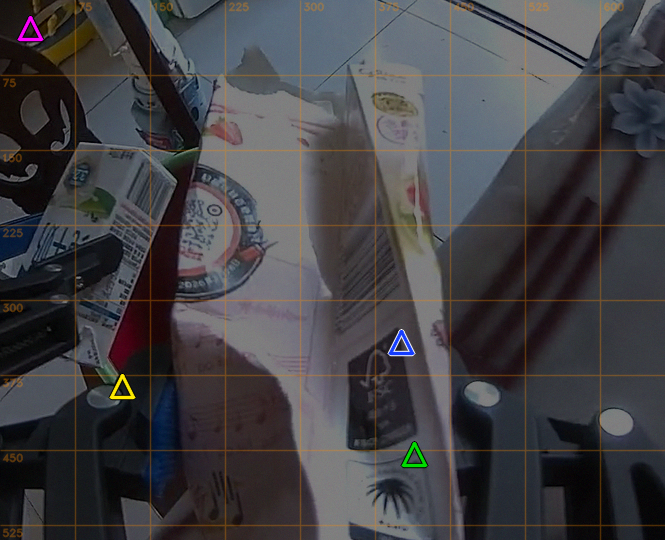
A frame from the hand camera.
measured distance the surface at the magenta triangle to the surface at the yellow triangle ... 190.0 centimeters
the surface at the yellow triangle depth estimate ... 8.7 centimeters
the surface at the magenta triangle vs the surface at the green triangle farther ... the surface at the magenta triangle
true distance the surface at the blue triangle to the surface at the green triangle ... 2.0 centimeters
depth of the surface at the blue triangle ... 8.2 centimeters
